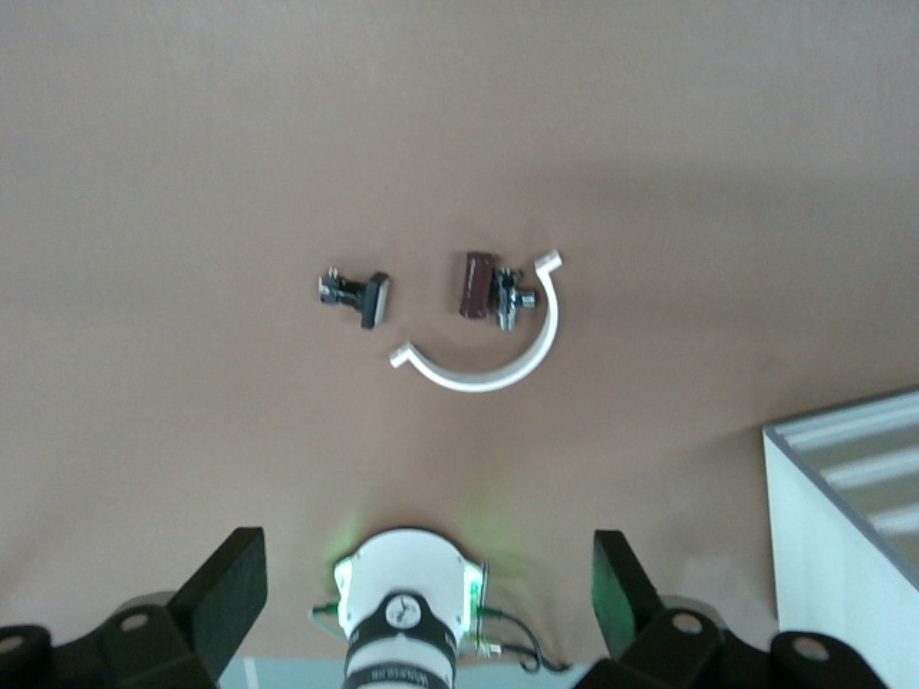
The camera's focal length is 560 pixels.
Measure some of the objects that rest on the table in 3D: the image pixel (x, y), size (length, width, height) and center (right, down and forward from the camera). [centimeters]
dark brown block: [480, 266]; [6.2, 2.7, 2.6]; [1.8, -5.9, 54.2] cm

